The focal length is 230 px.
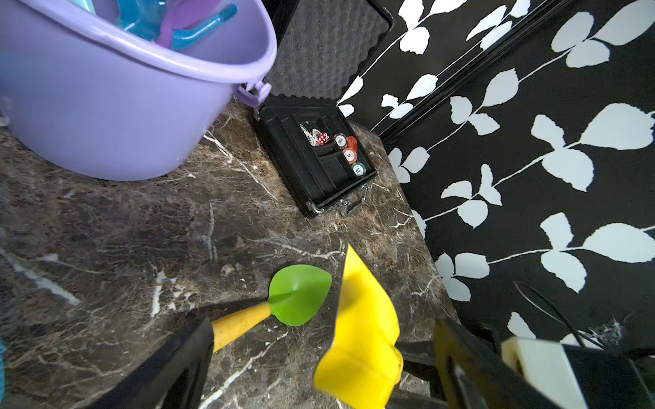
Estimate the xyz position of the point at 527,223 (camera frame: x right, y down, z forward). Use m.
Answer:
(0.549, 0.062, 0.609)

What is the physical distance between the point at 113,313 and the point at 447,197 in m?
0.816

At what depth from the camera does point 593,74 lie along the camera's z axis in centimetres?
54.3

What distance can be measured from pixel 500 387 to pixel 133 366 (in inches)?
10.00

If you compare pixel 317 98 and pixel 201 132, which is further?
pixel 317 98

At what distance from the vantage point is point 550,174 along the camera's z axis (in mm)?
583

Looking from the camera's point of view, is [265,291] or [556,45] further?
[556,45]

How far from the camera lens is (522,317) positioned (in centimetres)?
60.5

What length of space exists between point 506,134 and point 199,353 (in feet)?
2.744

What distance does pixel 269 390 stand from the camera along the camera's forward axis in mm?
249

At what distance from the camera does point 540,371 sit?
114mm

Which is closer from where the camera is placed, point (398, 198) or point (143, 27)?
point (143, 27)

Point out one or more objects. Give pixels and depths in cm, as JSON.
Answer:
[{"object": "small green leaf-shaped spade", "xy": [299, 293], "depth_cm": 31.8}]

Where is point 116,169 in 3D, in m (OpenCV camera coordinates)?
(-0.192, -0.025, 0.214)

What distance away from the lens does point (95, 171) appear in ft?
0.698

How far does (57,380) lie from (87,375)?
0.051ft

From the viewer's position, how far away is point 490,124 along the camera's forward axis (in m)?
0.680

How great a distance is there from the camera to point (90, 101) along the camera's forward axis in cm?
15.3
